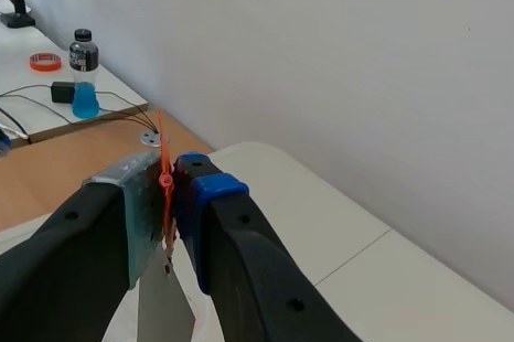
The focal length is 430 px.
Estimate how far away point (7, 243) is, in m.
0.50
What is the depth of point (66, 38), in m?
1.58
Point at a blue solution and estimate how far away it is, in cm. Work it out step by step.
Location: (85, 106)
Opposite edges: (85, 83), (85, 118)
Apparent size = 118 - 83 = 35 px
True size ≈ 9.2 cm
Distance = focal length · true size / apparent size = 430 · 9.2 / 35 = 113.0 cm
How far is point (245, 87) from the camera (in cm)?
94.7
